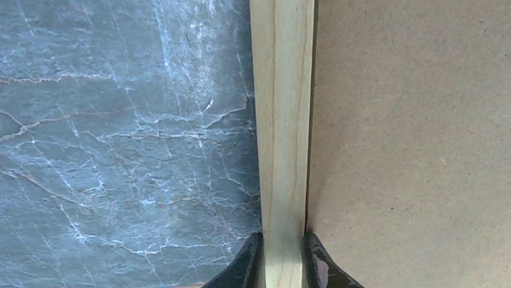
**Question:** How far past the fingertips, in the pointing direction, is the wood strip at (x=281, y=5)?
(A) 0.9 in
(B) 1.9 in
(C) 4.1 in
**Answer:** (A)

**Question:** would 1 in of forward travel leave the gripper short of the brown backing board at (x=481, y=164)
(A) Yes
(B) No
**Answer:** (B)

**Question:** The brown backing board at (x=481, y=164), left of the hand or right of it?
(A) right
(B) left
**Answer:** (A)

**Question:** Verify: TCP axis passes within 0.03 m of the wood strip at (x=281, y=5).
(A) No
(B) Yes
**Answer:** (A)

